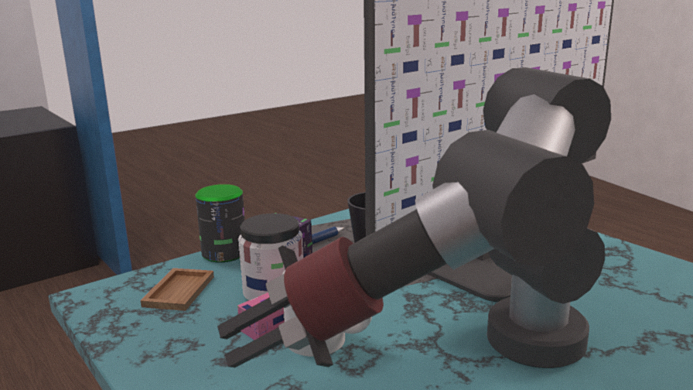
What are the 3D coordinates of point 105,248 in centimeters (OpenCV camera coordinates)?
(-104.8, 23.1, 270.9)

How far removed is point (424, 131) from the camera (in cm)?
78.3

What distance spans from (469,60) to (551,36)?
189mm

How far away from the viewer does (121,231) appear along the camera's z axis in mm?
2550

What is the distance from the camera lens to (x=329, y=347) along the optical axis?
0.744 meters

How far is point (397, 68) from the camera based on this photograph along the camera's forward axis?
727 mm

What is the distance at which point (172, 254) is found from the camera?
112.51 inches

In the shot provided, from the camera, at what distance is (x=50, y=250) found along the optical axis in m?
2.615

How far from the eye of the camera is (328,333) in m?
0.540

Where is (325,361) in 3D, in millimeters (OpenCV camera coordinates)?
(-18, 143, 535)

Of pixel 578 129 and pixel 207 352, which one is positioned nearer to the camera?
pixel 578 129

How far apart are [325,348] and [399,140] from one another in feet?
0.991

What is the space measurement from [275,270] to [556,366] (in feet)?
1.210

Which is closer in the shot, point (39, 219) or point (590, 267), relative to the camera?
point (590, 267)

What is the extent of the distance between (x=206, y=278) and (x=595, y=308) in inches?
21.60

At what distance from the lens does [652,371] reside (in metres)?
0.701

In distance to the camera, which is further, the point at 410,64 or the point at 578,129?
the point at 410,64

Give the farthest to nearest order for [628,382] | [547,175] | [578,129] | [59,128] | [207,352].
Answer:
[59,128]
[207,352]
[628,382]
[578,129]
[547,175]

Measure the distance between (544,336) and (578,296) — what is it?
0.059 m

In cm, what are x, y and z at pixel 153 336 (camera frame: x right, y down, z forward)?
(-24.5, 18.0, 78.9)

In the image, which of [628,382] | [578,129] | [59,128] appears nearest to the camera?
[578,129]

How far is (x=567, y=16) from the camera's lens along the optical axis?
36.71 inches

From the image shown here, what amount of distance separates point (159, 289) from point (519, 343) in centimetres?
50.4
